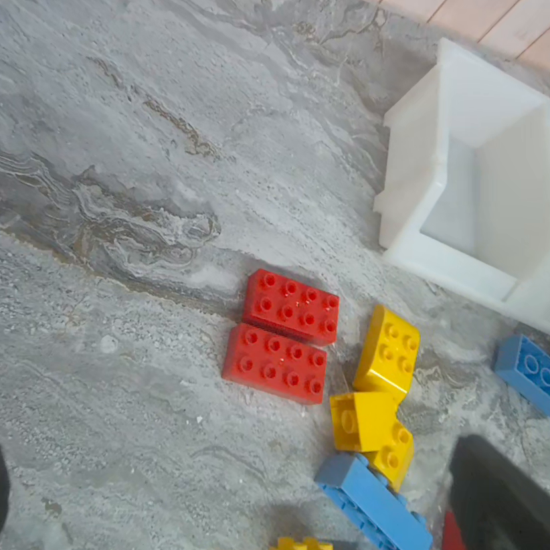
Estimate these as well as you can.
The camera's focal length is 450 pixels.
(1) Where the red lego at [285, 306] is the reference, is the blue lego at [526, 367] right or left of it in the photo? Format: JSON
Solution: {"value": "right"}
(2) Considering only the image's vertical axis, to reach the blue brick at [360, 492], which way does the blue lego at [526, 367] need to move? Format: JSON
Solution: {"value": "down"}
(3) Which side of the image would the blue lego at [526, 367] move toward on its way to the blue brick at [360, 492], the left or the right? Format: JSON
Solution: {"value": "left"}
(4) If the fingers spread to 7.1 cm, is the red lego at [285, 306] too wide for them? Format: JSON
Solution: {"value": false}
